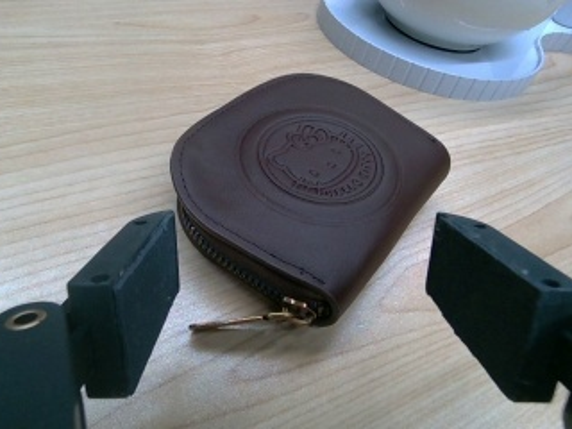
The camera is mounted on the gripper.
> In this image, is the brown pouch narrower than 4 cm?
nope
